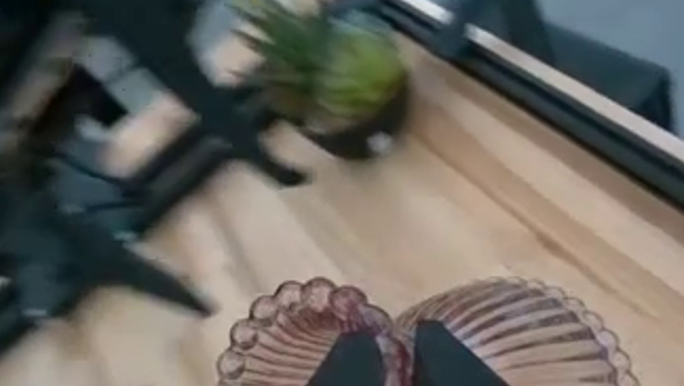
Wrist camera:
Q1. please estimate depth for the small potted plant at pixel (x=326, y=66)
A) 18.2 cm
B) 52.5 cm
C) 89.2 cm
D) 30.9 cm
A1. B

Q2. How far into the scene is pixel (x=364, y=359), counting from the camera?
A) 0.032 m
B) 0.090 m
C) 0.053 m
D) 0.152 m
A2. B

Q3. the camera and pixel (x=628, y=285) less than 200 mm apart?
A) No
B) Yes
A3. A

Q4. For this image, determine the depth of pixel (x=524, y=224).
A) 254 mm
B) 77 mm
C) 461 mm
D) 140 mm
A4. C

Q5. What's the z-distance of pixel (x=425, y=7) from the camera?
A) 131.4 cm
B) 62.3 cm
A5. B

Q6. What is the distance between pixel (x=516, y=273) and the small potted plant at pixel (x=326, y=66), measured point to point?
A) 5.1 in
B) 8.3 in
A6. B

